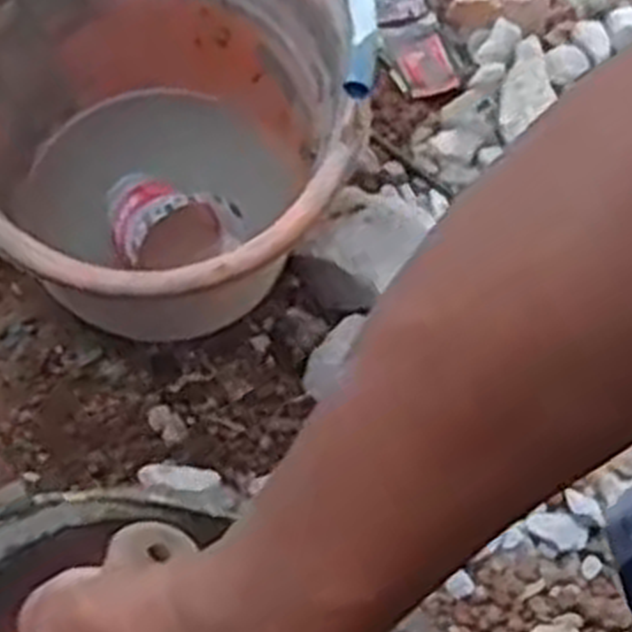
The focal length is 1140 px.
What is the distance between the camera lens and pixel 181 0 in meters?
0.830

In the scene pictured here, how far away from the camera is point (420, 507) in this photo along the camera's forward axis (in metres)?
0.320

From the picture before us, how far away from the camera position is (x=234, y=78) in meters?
0.855

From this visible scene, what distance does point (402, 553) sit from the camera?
32.8 centimetres

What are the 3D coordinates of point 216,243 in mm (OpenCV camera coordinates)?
(-68, -48, 821)

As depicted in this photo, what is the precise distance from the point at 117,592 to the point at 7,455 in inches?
16.43

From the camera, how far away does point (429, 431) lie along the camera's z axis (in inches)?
12.27

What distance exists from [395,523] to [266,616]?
0.056 metres

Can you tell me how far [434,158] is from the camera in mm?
948

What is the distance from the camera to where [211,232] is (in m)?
0.826

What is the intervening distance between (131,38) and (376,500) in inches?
22.94

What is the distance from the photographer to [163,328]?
2.772 ft

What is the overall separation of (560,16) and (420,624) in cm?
61.8

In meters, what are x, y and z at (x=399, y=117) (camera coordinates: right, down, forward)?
(0.070, -0.159, 0.965)

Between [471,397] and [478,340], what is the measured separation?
0.051ft

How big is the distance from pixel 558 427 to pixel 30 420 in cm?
57.0

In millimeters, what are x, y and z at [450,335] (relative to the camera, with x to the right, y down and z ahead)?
(36, 5, 304)

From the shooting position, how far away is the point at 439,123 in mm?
963
